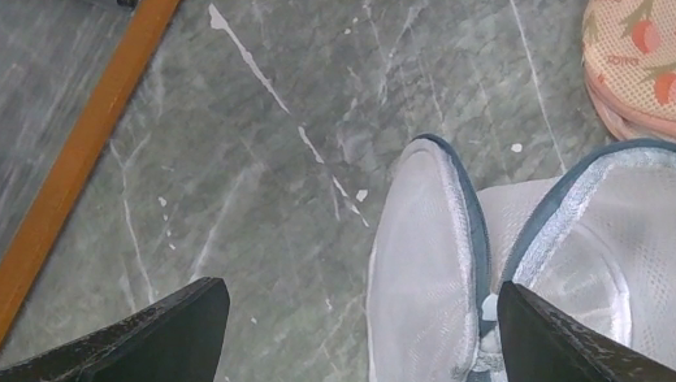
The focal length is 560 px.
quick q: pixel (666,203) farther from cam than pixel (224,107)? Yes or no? No.
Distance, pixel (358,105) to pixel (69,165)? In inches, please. They're about 7.3 in apart.
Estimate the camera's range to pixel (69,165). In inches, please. I'd say 14.1 in.
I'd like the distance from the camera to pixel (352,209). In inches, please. Around 14.5 in.
